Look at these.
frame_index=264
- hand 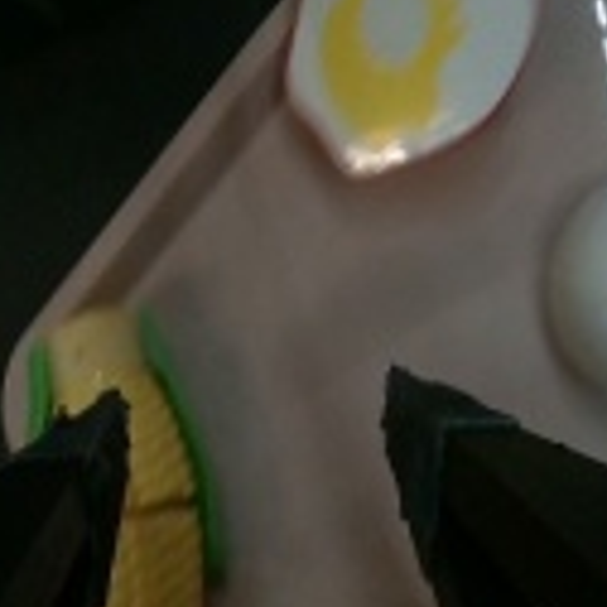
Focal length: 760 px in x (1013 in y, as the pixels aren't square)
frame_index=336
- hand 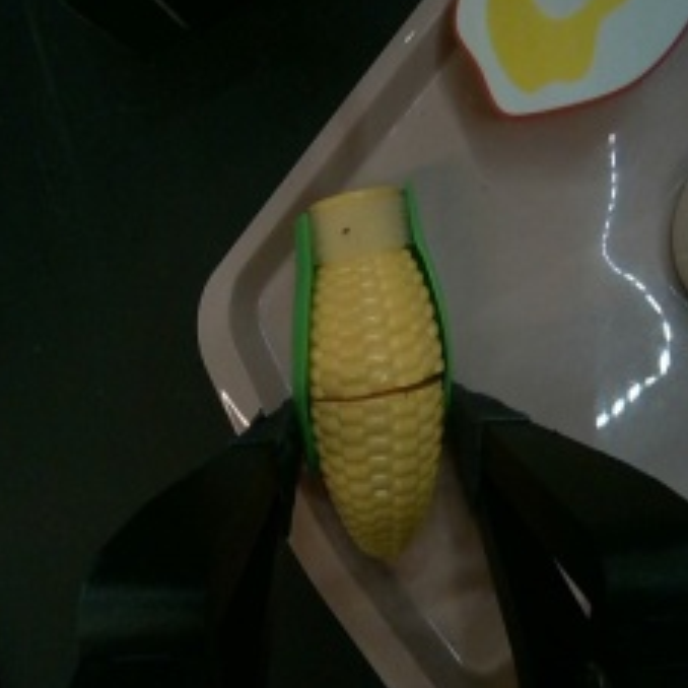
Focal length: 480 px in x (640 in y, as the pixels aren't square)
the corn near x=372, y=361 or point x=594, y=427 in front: the corn near x=372, y=361
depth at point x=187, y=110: 0.174 m
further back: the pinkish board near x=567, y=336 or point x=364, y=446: the pinkish board near x=567, y=336
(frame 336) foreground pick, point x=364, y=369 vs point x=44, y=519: point x=364, y=369
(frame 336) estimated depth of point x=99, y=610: 0.070 m
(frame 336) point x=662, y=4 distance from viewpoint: 0.116 m
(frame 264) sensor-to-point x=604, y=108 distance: 0.194 m
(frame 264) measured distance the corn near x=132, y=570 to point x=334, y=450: 0.058 m
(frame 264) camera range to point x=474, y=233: 0.198 m
